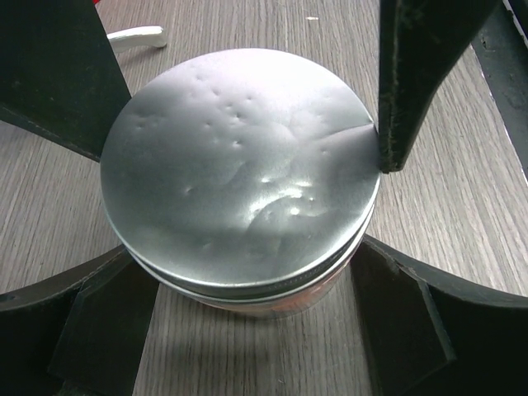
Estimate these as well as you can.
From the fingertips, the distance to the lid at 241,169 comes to 0.066 meters.
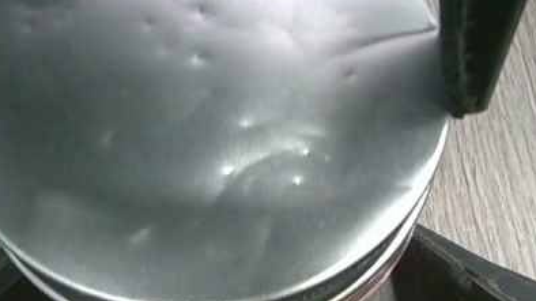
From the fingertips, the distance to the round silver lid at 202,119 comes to 0.072 meters.
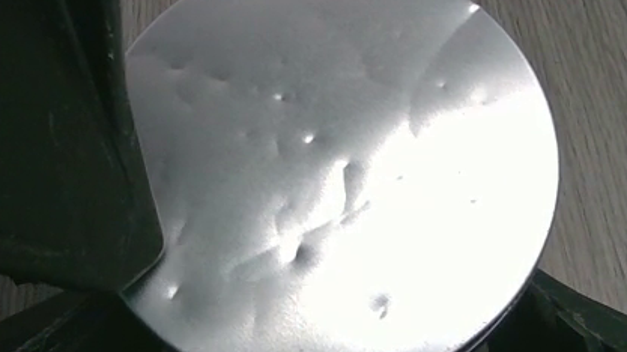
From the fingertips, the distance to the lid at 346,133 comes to 0.057 meters.
